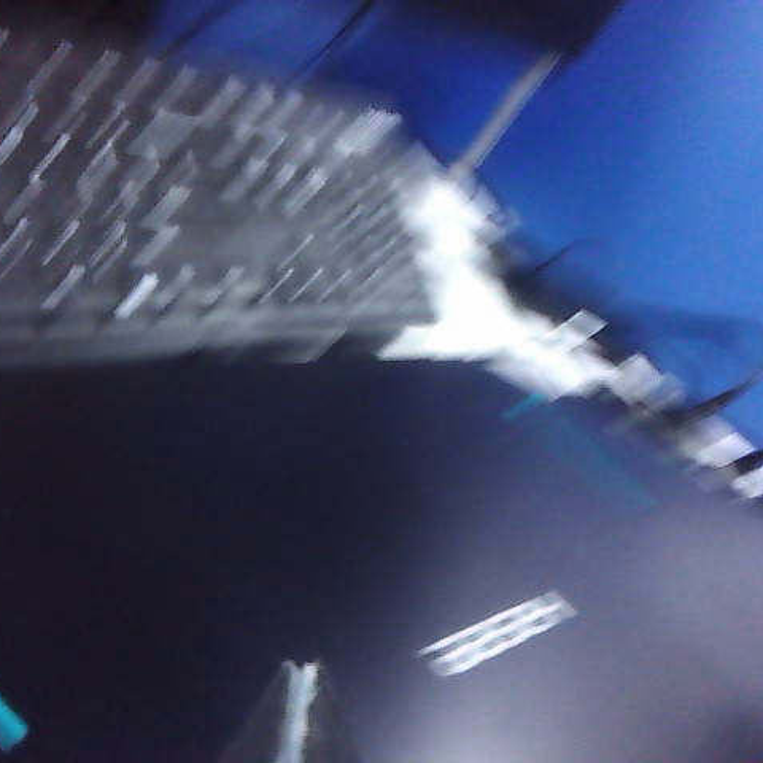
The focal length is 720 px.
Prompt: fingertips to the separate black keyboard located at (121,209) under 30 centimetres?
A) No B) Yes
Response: B)

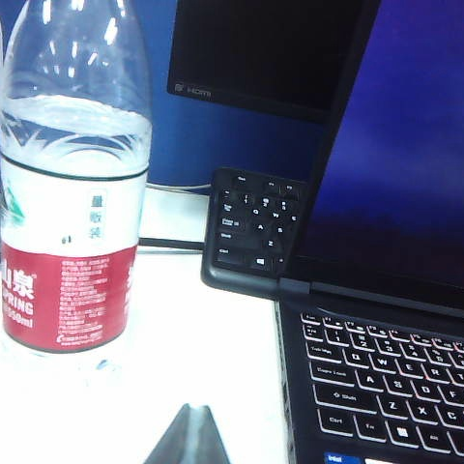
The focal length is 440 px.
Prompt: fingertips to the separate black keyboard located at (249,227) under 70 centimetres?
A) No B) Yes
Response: B)

